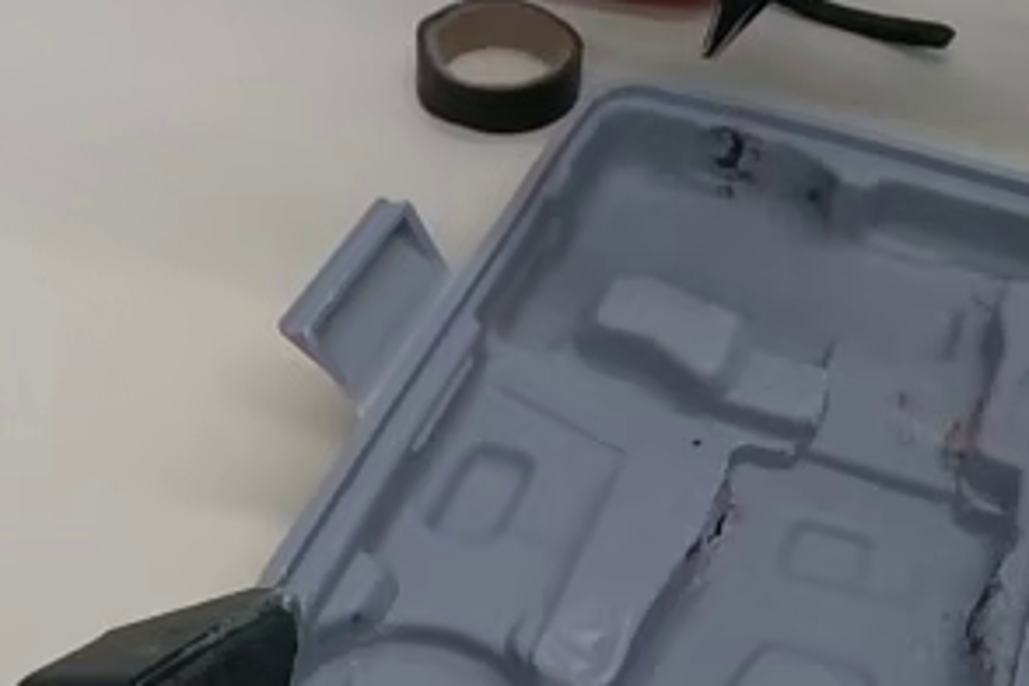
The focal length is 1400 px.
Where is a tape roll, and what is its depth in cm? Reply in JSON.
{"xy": [495, 22], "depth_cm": 35.8}
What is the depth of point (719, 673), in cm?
23.1
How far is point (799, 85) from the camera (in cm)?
35.7
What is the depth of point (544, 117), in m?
0.34
